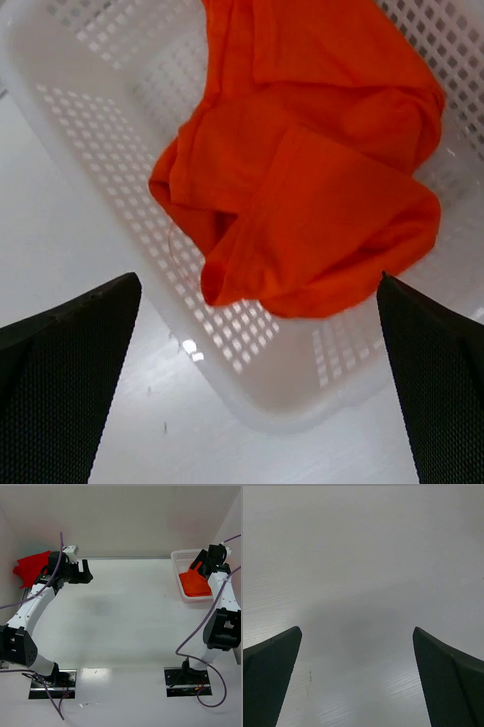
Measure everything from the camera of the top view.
Input: How far ahead of the fingertips, along the approach axis, is the white perforated basket at (88,122)? Tell me briefly.
Output: The white perforated basket at (88,122) is 17.0 cm ahead.
Input: How far do I shift left or right to line up with the white perforated basket at (88,122)? Tell me briefly.
Output: Best guess: 13.1 cm left.
